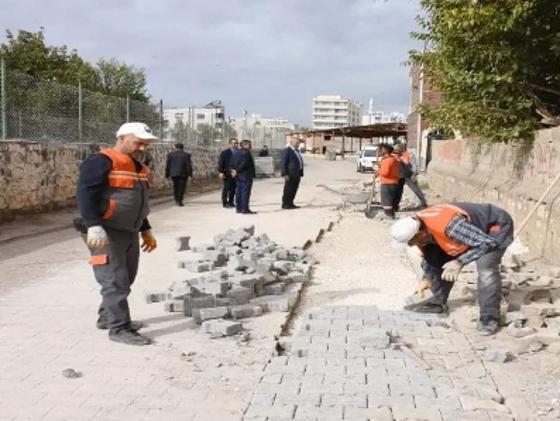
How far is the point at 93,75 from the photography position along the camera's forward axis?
4606 cm

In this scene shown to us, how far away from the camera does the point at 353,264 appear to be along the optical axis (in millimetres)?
9093

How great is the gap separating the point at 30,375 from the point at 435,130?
10219 mm

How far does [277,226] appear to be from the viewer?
1292cm

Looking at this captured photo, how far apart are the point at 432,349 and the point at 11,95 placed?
10.0 metres

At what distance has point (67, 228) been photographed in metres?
12.7

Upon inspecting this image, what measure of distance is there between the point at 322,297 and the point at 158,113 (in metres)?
15.9

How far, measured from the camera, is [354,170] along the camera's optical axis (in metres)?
43.6

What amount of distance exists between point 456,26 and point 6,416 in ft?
27.7

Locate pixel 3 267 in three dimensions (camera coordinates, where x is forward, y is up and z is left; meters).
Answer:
(8.73, -0.69, 3.35)

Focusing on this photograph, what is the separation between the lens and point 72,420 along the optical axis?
155 inches

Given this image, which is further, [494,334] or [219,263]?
[219,263]

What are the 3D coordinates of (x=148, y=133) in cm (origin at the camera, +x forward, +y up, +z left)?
(552, 60, 102)

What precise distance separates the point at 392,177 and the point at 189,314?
27.3 ft

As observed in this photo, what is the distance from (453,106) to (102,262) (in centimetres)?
770

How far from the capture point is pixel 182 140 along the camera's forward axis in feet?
83.8

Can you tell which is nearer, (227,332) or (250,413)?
(250,413)

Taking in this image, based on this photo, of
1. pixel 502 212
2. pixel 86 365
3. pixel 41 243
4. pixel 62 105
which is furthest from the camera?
pixel 62 105

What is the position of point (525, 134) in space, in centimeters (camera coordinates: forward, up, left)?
(1053, 119, -385)

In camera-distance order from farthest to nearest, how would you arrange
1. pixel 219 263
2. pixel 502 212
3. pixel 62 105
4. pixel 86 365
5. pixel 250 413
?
pixel 62 105 > pixel 219 263 > pixel 502 212 > pixel 86 365 > pixel 250 413

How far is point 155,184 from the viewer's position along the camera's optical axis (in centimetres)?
2099

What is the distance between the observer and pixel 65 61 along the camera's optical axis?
38848mm

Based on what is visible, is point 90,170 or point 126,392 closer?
point 126,392
